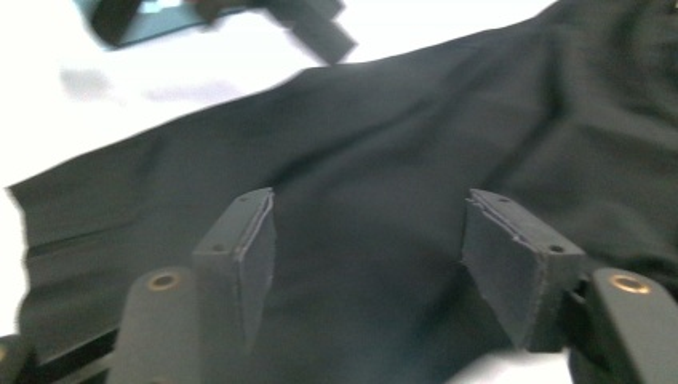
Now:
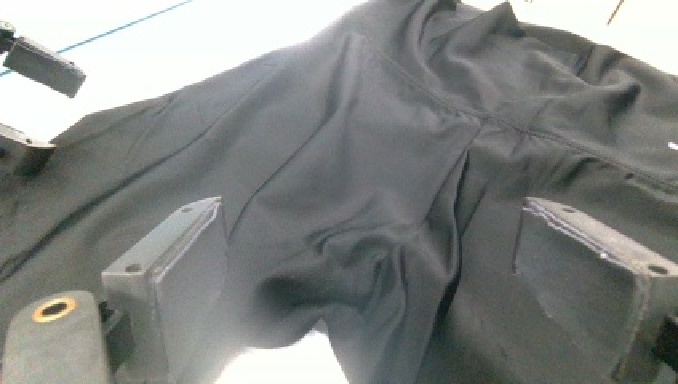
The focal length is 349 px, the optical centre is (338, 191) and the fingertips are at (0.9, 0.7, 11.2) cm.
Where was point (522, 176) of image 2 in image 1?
out of view
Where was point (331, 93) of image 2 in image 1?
[550, 90]
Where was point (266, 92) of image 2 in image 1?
[477, 76]
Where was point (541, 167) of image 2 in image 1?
out of view
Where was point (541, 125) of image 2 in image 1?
out of view
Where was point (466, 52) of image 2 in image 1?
out of view
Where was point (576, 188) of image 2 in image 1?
out of view
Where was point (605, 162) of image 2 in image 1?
out of view
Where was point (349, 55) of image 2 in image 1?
[566, 50]
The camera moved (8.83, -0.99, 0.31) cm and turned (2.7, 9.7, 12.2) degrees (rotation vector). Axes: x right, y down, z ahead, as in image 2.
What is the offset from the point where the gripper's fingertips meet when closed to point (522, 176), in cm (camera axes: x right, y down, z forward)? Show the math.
Same point in image 1: out of view, so can't triangulate
Estimated depth ≈ 18.7 cm
Right of the camera = (x − centre x) × depth ÷ focal length = (522 − 338) × 18.7 ÷ 349 = 9.9 cm
Down from the camera = (y − centre y) × depth ÷ focal length = (176 − 191) × 18.7 ÷ 349 = -0.8 cm
From the fingertips = (right, down, depth) − fingertips = (9.9, -0.8, 18.7) − (0.9, 0.7, 11.2) = (9.0, -1.5, 7.5) cm
Between the fingers? no
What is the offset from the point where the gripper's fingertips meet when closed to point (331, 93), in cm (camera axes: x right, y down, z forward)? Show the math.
Same point in image 1: (550, 90)
Lens distortion: small
With the camera's turn undone = (550, 90) rotated by (-2.7, -9.7, -12.2) degrees = (453, 82)
Disparity in x = 453 − 331 = 122 px
Pixels from centre = 453 − 338 = 115 px
Depth = (focal length × move right − pixels from centre × move ahead) ÷ disparity = (349 × 8.83 − 115 × 0.31) ÷ 122 = (3081.67 − 35.65) ÷ 122 = 3046.02 ÷ 122 = 25.0 cm
Right of the camera = (x − centre x) × depth ÷ focal length = (331 − 338) × 25.0 ÷ 349 = -0.5 cm
Down from the camera = (y − centre y) × depth ÷ focal length = (93 − 191) × 25.0 ÷ 349 = -7.0 cm
From the fingertips = (right, down, depth) − fingertips = (-0.5, -7.0, 25.0) − (0.9, 0.7, 11.2) = (-1.4, -7.7, 13.8) cm
Between the fingers? no
